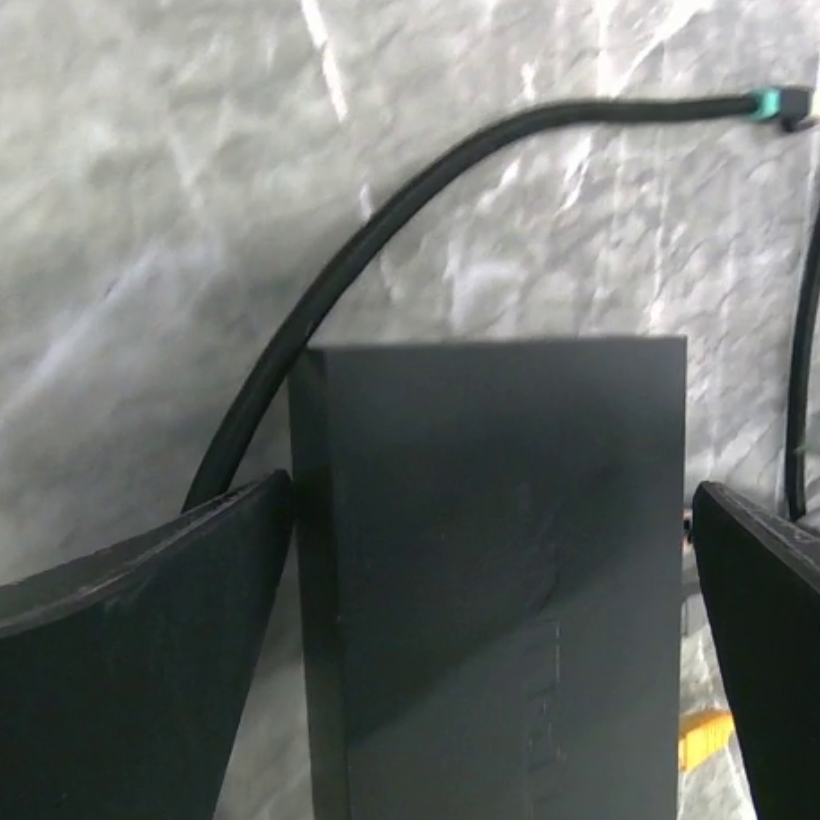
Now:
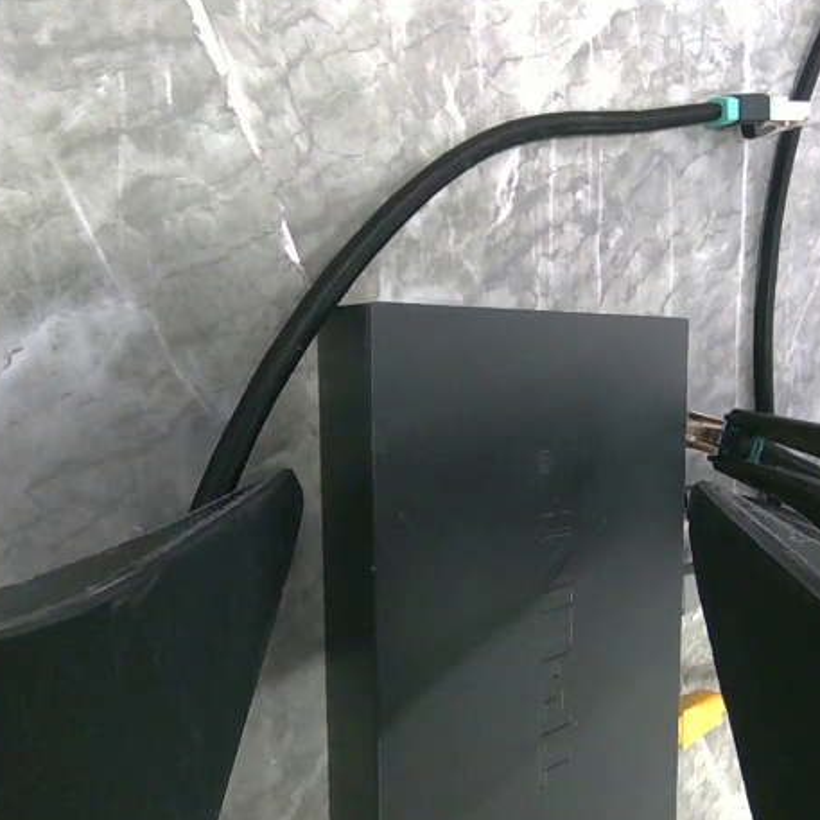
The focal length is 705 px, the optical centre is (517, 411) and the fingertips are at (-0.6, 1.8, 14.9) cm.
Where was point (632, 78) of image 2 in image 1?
[705, 79]
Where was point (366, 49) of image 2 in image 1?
[453, 32]
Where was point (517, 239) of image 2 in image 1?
[582, 226]
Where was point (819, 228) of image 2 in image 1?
out of view
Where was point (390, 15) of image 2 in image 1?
[478, 1]
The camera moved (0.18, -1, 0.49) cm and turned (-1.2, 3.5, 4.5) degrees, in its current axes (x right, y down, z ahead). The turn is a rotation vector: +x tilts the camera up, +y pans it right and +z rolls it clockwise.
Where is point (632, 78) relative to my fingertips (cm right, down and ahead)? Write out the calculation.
In image 1: (705, 79)
Lens distortion: small
With the camera's turn undone = (705, 79) rotated by (1.2, -3.5, -4.5) degrees = (634, 53)
Shift in y = 53 - 78 = -25 px
Pixels from centre = 53 - 411 = -358 px
Depth = (focal length * move down - pixels from centre * move ahead) / shift = (705 * (-1) - (-358) * 0.49) / (-25) = (-705 - (-175.42)) / (-25) = -529.58 / (-25) = 21.2 cm
Right of the camera = (x - centre x) * depth / focal length = (632 - 517) * 21.2 / 705 = 3.5 cm
Down from the camera = (y - centre y) * depth / focal length = (78 - 411) * 21.2 / 705 = -10.0 cm
Offset = (right, down, depth) - fingertips = (3.5, -10.0, 21.2) - (-0.6, 1.8, 14.9) = (4.1, -11.8, 6.3) cm
Would closing now pinch that exact spot? no
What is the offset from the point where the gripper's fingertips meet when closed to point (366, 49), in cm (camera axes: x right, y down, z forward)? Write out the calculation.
In image 1: (453, 32)
Lens distortion: small
With the camera's turn undone = (453, 32) rotated by (1.2, -3.5, -4.5) degrees = (377, 17)
Shift in y = 17 - 49 = -32 px
Pixels from centre = 17 - 411 = -394 px
Depth = (focal length * move down - pixels from centre * move ahead) / shift = (705 * (-1) - (-394) * 0.49) / (-32) = (-705 - (-193.06)) / (-32) = -511.94 / (-32) = 16.0 cm
Right of the camera = (x - centre x) * depth / focal length = (366 - 517) * 16.0 / 705 = -3.4 cm
Down from the camera = (y - centre y) * depth / focal length = (49 - 411) * 16.0 / 705 = -8.2 cm
Offset = (right, down, depth) - fingertips = (-3.4, -8.2, 16.0) - (-0.6, 1.8, 14.9) = (-2.8, -10.0, 1.1) cm
Would closing now pinch that exact spot? no
